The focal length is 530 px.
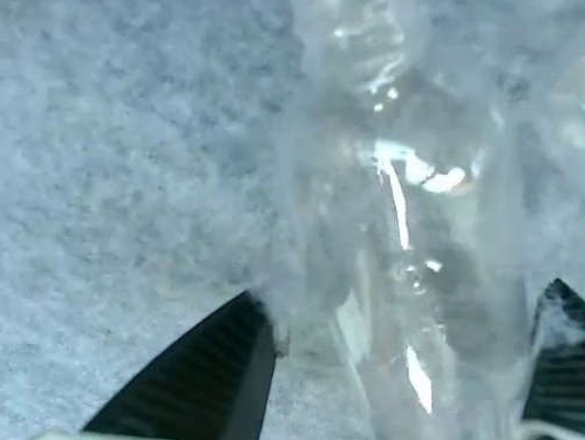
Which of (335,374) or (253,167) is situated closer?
(253,167)

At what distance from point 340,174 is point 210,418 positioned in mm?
58

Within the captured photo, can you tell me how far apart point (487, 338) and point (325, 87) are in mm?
80

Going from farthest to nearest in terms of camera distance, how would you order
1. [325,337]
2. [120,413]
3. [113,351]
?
[113,351] > [325,337] > [120,413]

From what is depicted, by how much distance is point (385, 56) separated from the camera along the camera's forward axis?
101 mm

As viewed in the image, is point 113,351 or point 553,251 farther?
point 113,351

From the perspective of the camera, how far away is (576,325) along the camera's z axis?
4.08 inches

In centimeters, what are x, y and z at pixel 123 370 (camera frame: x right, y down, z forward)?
(-5.9, 5.3, 18.9)

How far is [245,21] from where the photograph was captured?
4.03 inches

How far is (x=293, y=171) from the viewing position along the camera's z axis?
0.12m

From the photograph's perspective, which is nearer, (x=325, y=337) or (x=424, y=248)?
(x=424, y=248)

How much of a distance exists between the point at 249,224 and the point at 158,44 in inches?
1.90

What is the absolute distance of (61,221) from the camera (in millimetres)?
147

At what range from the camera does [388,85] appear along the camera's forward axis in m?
0.10

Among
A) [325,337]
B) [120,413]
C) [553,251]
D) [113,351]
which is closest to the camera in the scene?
[120,413]

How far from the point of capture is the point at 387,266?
0.13m

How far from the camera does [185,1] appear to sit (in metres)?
0.10

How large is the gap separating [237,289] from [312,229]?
3.3cm

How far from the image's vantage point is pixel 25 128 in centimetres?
12.9

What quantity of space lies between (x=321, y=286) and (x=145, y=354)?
75 millimetres

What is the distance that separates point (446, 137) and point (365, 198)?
0.02m

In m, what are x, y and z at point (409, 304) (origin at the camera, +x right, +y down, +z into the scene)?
(0.030, 0.022, 0.137)

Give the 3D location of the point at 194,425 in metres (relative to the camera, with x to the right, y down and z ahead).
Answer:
(-0.016, 0.034, 0.088)
